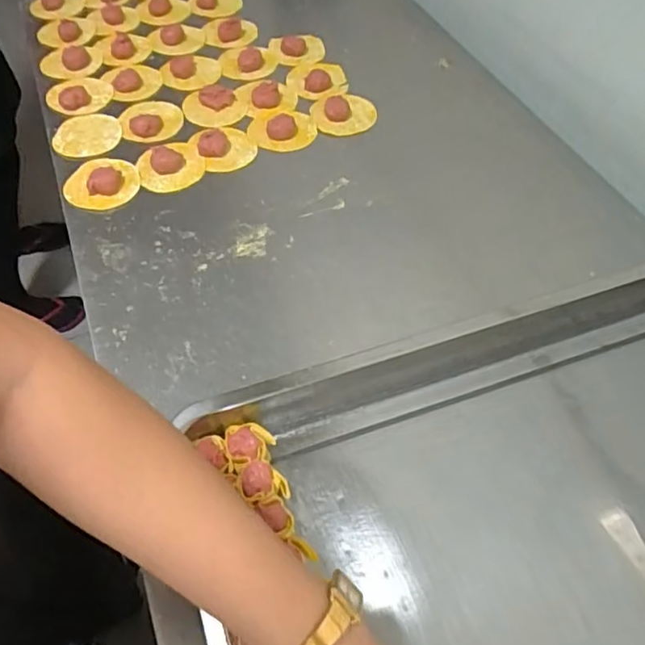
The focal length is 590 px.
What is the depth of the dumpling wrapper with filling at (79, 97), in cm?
79.7
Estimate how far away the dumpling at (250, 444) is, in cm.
47.7
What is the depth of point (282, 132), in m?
0.744
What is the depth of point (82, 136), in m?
0.754
